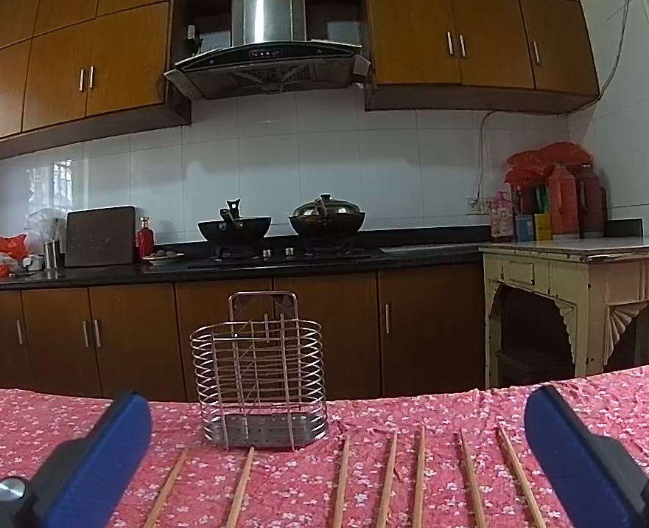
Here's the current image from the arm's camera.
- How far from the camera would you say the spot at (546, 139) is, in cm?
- about 213.4 cm
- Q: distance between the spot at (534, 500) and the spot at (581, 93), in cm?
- about 203.3 cm
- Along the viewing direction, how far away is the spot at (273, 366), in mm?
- about 483 mm
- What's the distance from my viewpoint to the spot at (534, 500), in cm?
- about 30.9 cm
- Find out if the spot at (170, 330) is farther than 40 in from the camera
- yes
